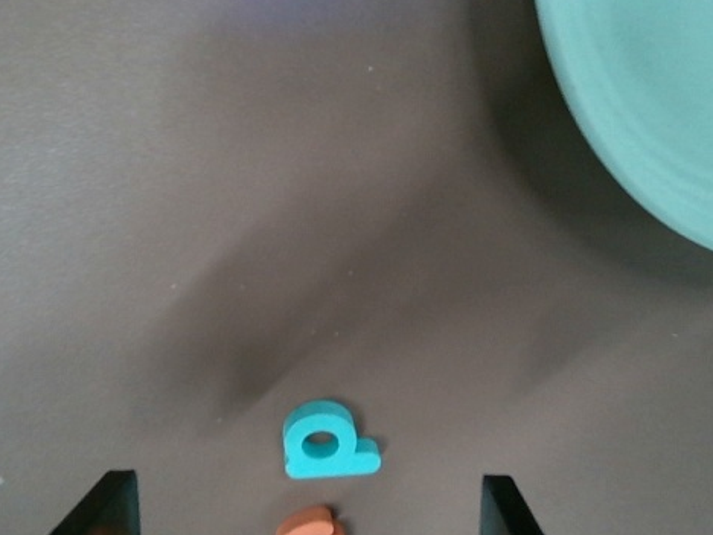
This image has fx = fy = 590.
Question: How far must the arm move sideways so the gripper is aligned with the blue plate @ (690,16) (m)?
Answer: 0.106m right

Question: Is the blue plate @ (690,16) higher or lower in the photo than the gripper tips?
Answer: higher

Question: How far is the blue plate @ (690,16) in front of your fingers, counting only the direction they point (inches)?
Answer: 0.6in

